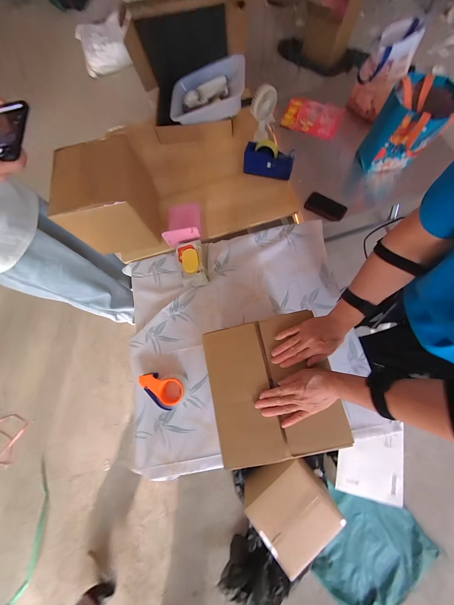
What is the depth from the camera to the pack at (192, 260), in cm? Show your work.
Edge pixels: (192, 241), (192, 286)
Physical size across the line of sight: about 17.8 cm
Size in the image = 286 - 241 = 45 px
Focal length: about 210 px
Distance from the camera = focal length * physical size / size in the image = 210 * 17.8 / 45 = 83.1 cm
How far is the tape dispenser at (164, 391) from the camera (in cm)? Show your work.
Edge pixels: (140, 386), (183, 386)
Physical size across the line of sight: about 14.3 cm
Size in the image = 183 - 140 = 43 px
Distance from the camera = focal length * physical size / size in the image = 210 * 14.3 / 43 = 69.8 cm
